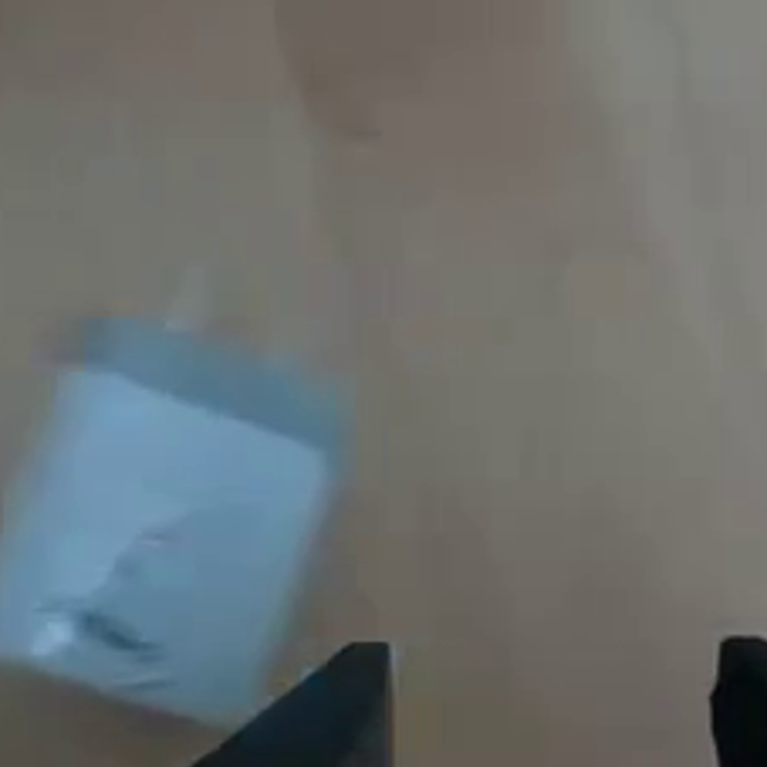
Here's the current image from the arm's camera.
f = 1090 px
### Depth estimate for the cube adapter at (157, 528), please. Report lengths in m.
0.145 meters

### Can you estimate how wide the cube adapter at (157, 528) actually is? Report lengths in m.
0.040 meters

